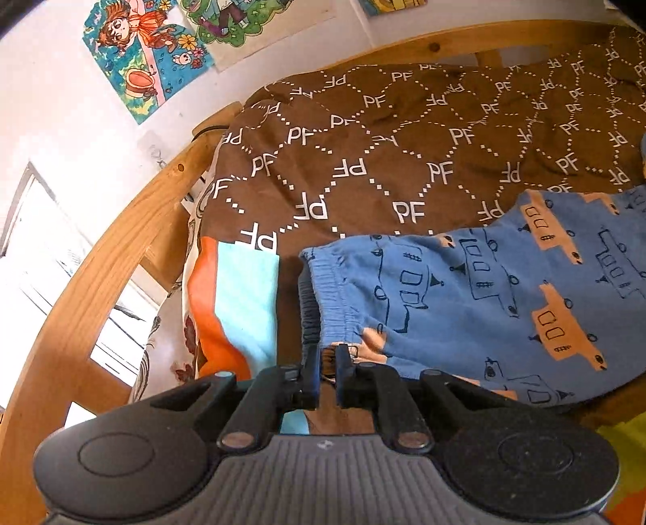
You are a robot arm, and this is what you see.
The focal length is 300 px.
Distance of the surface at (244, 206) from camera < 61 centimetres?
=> Yep
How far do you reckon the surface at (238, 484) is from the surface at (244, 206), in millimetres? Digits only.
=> 230
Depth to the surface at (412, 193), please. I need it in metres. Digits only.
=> 0.27
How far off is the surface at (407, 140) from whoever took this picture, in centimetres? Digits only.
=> 30
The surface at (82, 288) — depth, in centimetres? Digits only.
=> 22
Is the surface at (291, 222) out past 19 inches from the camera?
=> Nope
